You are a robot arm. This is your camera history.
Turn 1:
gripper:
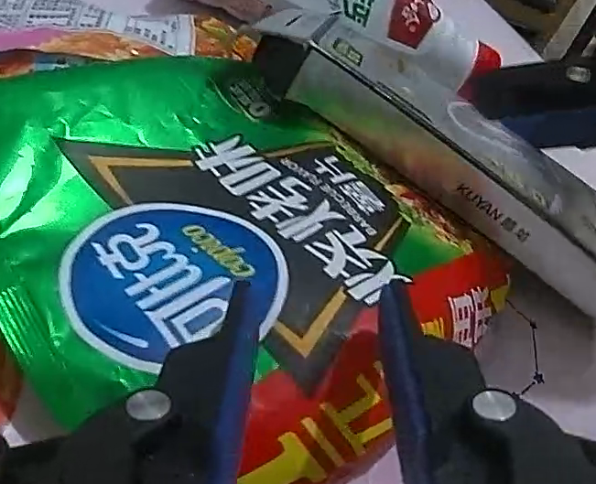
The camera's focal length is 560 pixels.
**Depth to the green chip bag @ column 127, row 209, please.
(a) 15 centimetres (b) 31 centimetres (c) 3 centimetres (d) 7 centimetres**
(a)

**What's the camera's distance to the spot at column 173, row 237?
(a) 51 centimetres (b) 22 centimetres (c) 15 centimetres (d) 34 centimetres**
(c)

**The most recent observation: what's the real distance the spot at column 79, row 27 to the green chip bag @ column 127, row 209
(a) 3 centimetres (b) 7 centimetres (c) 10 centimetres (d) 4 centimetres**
(c)

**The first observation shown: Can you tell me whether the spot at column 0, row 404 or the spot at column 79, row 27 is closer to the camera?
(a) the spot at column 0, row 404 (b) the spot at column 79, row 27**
(a)

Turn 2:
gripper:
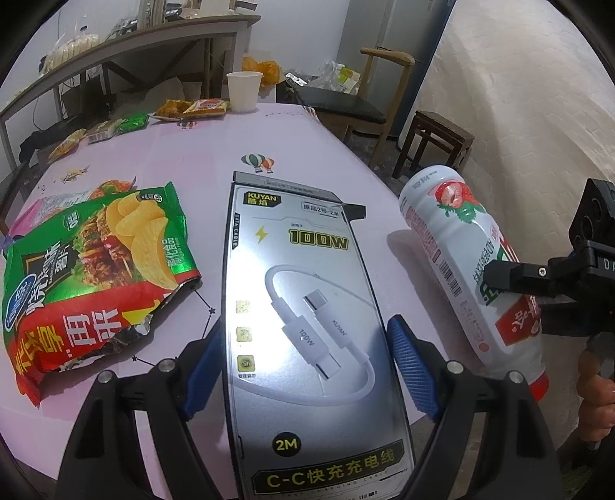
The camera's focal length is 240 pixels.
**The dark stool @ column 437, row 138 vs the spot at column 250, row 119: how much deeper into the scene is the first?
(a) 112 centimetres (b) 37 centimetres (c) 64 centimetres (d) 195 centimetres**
(c)

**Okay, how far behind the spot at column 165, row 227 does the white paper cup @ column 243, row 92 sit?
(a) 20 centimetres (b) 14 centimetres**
(a)

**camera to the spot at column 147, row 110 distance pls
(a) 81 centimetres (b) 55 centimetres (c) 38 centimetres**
(a)

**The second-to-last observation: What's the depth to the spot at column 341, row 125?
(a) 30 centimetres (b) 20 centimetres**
(b)

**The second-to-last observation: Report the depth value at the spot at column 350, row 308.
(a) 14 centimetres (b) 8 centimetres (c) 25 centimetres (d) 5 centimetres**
(a)

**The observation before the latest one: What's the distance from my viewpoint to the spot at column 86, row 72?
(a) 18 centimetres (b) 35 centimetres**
(a)

